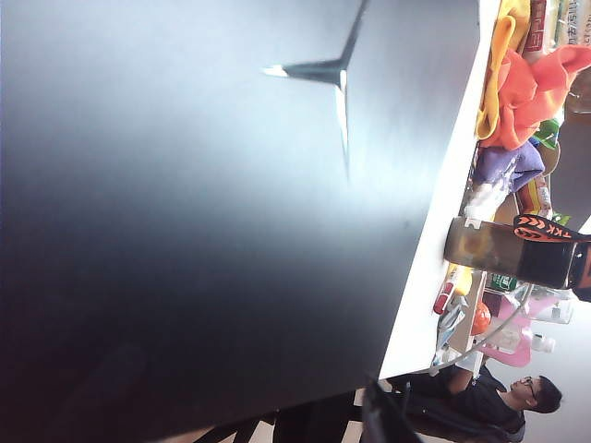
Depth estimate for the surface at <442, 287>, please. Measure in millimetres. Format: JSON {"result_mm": 678}
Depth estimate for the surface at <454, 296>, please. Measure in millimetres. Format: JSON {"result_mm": 721}
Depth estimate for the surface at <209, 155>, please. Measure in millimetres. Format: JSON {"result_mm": 84}
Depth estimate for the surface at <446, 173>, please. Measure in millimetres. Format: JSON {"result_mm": 483}
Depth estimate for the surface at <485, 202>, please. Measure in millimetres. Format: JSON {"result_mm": 693}
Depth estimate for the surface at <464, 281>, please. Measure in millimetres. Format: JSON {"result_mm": 727}
